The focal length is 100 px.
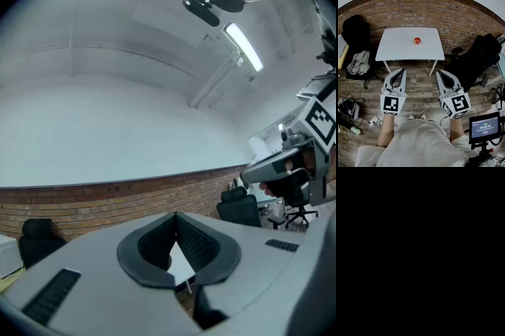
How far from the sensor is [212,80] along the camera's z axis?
1361 mm

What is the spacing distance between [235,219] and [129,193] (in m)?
1.205

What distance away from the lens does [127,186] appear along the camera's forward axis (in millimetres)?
959

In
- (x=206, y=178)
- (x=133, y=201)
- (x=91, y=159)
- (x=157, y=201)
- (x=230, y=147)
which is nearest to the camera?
(x=91, y=159)

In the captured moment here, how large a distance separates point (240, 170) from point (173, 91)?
2.362m

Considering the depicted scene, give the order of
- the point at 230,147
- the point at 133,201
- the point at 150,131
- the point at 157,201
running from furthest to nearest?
the point at 230,147, the point at 150,131, the point at 157,201, the point at 133,201

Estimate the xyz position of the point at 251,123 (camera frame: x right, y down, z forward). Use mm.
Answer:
(2422, -1299, 2244)

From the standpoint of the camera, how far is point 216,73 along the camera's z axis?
122.1cm

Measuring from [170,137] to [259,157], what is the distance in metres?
3.511

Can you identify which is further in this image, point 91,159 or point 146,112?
point 146,112

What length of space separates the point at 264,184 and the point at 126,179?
2.928 feet

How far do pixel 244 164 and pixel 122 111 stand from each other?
2751 millimetres

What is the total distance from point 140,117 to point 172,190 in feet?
3.126

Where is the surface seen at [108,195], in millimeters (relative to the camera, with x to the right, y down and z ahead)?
(-545, 248, 854)

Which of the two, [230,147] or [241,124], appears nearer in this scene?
[230,147]

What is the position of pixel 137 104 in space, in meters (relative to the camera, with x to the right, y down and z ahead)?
(-0.417, -0.826, 1.174)

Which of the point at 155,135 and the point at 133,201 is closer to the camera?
the point at 133,201

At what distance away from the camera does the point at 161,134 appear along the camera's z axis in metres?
1.191

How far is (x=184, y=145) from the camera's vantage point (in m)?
1.306

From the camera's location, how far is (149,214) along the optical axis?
0.956m

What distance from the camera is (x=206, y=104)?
222.3 centimetres

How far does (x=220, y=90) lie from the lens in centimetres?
186.6

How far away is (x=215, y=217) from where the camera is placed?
1.294 meters
